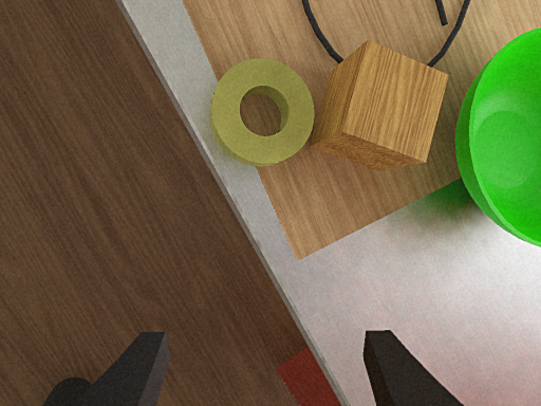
1. Gripper needs to go left or right to reach the bowl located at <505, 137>?
right
2. Gripper needs to go left or right to reach the cube?
right
3. Gripper needs to go left or right to reach point <519, 388>?
right
4. Gripper needs to go left or right to reach point <399, 162>?
right
